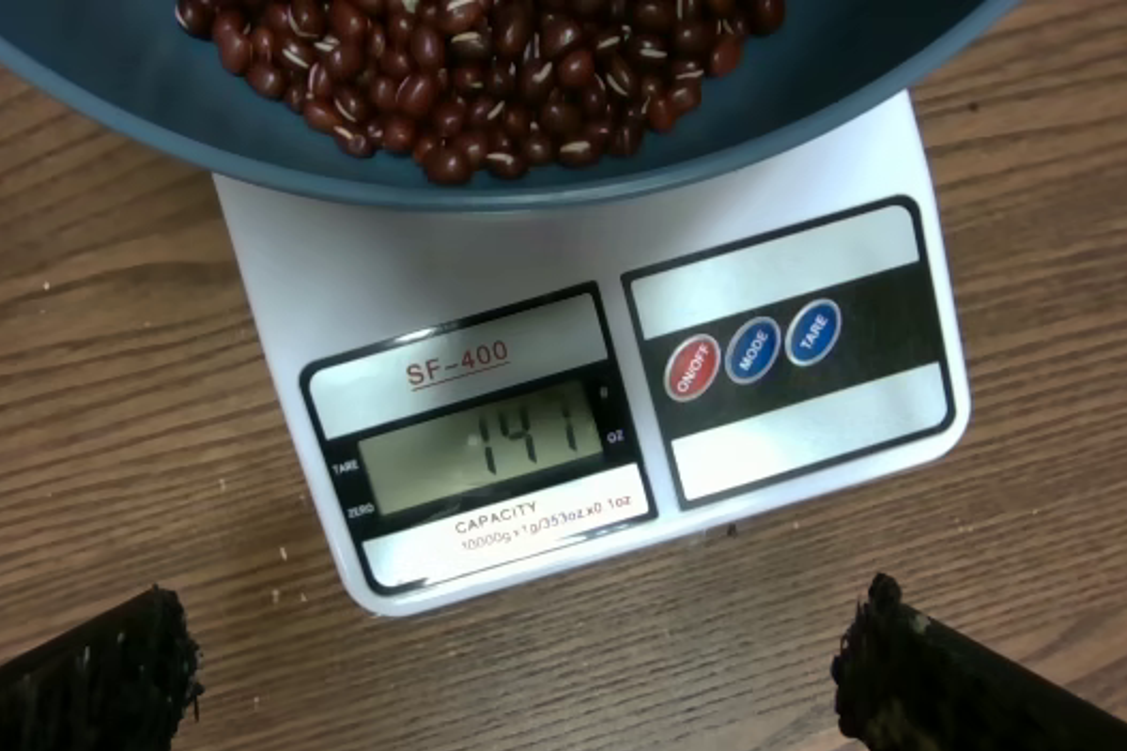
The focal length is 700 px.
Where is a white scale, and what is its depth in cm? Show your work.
Position in the image: (580, 381)
Edge pixels: (282, 403), (940, 239)
Size in pixels = √((940 − 282)² + (403 − 239)²) = 678 px
True size ≈ 15.1 cm
Distance = focal length × true size ÷ size in pixels = 700 × 15.1 ÷ 678 = 15.6 cm
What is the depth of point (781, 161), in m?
0.153
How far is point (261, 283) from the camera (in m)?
0.149
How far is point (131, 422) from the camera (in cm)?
17.1
